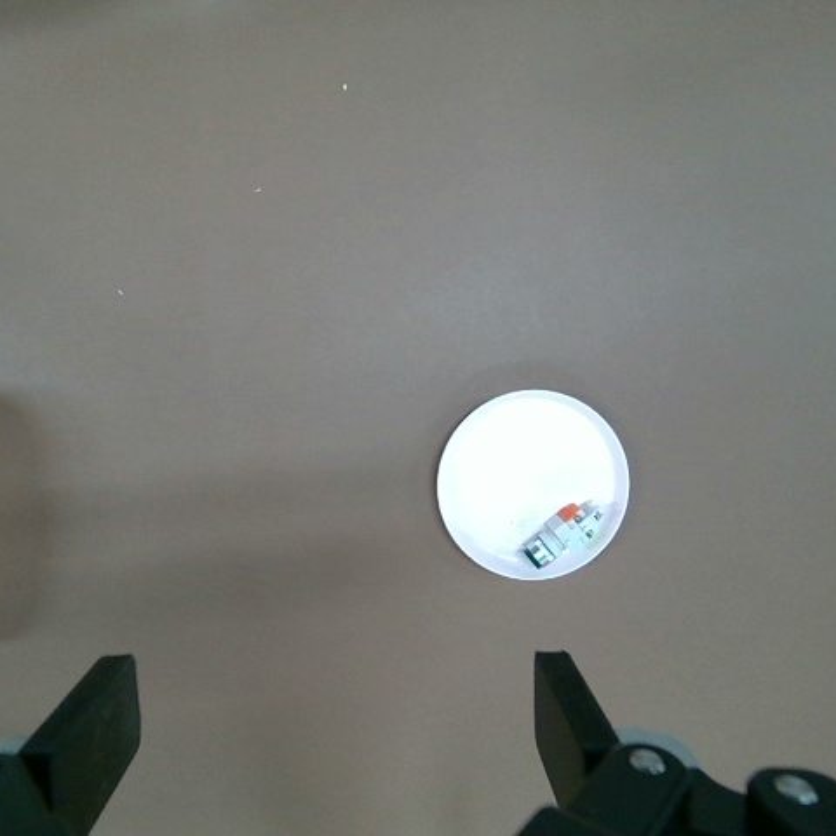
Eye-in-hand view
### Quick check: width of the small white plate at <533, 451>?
Approximately 18.4 cm.

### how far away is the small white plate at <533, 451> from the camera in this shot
Approximately 65.6 cm.

